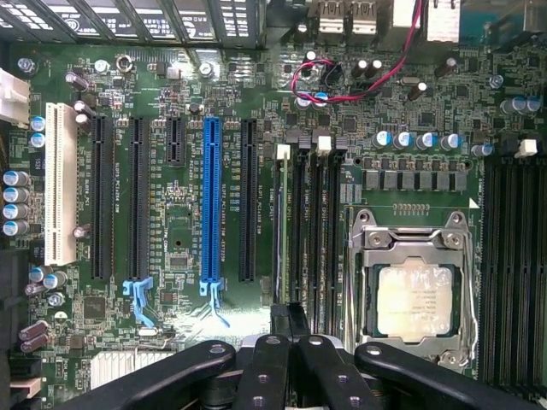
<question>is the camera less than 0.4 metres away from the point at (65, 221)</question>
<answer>Yes.</answer>
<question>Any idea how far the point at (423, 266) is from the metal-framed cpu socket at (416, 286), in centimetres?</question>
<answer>1.2 centimetres.</answer>
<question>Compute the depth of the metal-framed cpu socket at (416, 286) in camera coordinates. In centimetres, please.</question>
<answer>19.2 centimetres.</answer>
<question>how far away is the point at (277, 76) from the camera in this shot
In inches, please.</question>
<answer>7.6 inches.</answer>
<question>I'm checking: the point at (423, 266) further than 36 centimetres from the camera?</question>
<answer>No.</answer>
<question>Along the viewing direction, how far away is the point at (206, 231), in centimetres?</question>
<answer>18.7 centimetres.</answer>
